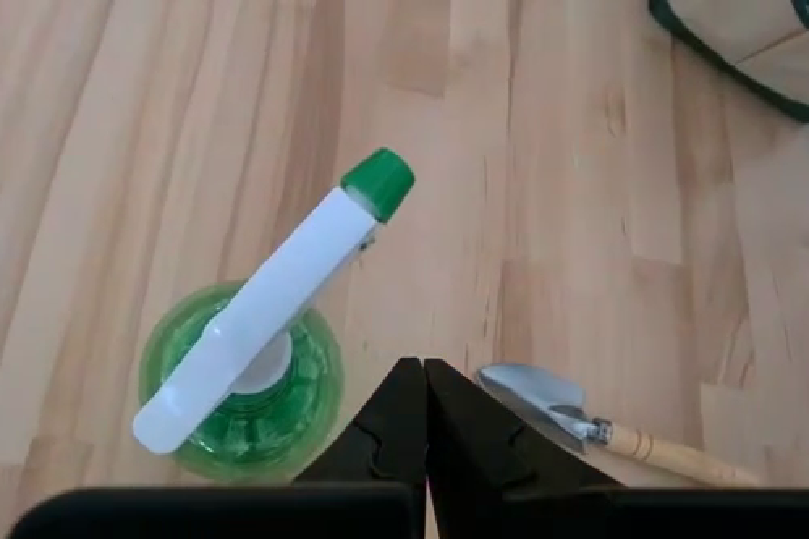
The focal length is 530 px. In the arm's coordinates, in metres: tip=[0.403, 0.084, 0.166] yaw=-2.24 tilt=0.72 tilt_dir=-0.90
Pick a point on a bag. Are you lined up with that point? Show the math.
Bag: at (801, 47)
Going straight down, the gripper lands at: (331, 446)
Gap right in the picture ~ 0.307 m
Gap up in the picture ~ 0.261 m
Picture right, in the arm's axes = (cos(yaw), sin(yaw)) = (cos(-2.24), sin(-2.24)) = (-0.620, -0.784)
Picture up, in the arm's axes = (-sin(yaw), cos(yaw)) = (0.784, -0.620)
Move = gap right * picture right + gap up * picture up = 0.307 * (-0.620, -0.784) + 0.261 * (0.784, -0.620) = (0.014, -0.403) m
Goal = tip + move = (0.403, 0.084) + (0.014, -0.403) = (0.417, -0.319) m
Length of the move = sqrt(0.014**2 + (-0.403)**2) = 0.403 m
Lined up (within 0.02 m)? 0.403 >= 0.02, so no
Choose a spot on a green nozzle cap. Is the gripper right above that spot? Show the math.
Green nozzle cap: at (377, 180)
Going straight down, the gripper lands at: (331, 446)
Gap right in the picture ~ -0.008 m, ignoring height (the point only appears right of the landing spot because of the viewpoint)
Gap up in the picture ~ 0.051 m
Picture right, in the arm's axes = (cos(yaw), sin(yaw)) = (cos(-2.24), sin(-2.24)) = (-0.620, -0.784)
Picture up, in the arm's axes = (-sin(yaw), cos(yaw)) = (0.784, -0.620)
Move = gap right * picture right + gap up * picture up = -0.008 * (-0.620, -0.784) + 0.051 * (0.784, -0.620) = (0.045, -0.025) m
Goal = tip + move = (0.403, 0.084) + (0.045, -0.025) = (0.448, 0.059) m
Length of the move = sqrt(0.045**2 + (-0.025)**2) = 0.051 m
Lined up (within 0.02 m)? 0.051 >= 0.02, so no
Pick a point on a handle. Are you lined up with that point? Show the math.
Handle: at (633, 444)
Going straight down, the gripper lands at: (331, 446)
Gap right in the picture ~ 0.170 m
Gap up in the picture ~ 0.002 m
Picture right, in the arm's axes = (cos(yaw), sin(yaw)) = (cos(-2.24), sin(-2.24)) = (-0.620, -0.784)
Picture up, in the arm's axes = (-sin(yaw), cos(yaw)) = (0.784, -0.620)
Move = gap right * picture right + gap up * picture up = 0.170 * (-0.620, -0.784) + 0.002 * (0.784, -0.620) = (-0.104, -0.135) m
Goal = tip + move = (0.403, 0.084) + (-0.104, -0.135) = (0.299, -0.051) m
Length of the move = sqrt((-0.104)**2 + (-0.135)**2) = 0.170 m
Lined up (within 0.02 m)? 0.170 >= 0.02, so no
